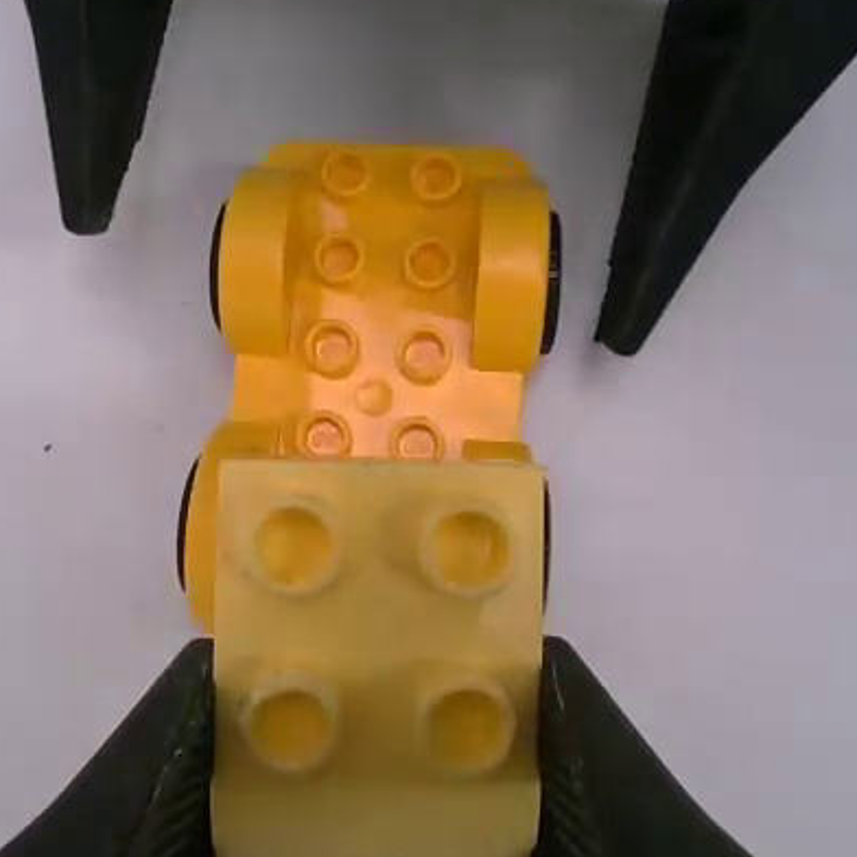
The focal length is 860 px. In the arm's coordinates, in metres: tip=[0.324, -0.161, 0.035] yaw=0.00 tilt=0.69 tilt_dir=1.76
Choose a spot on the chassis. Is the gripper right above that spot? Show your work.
Chassis: at (381, 296)
Where the gripper would land: (362, 689)
Gap right in the image ≈ -0.003 m
Gap up in the image ≈ 0.060 m
Image right, in the arm's axes = (cos(yaw), sin(yaw)) = (cos(0.00), sin(0.00)) = (1.000, 0.000)
Image up, in the arm's axes = (-sin(yaw), cos(yaw)) = (0.000, 1.000)
Move = gap right × image right + gap up × image up = -0.003 × (1.000, 0.000) + 0.060 × (0.000, 1.000) = (-0.003, 0.060) m
Target = tip + move = (0.324, -0.161) + (-0.003, 0.060) = (0.321, -0.101) m
Length of the move = √((-0.003)² + 0.060²) = 0.060 m
Lined up (within 0.02 m)? 0.060 ≥ 0.02, so no
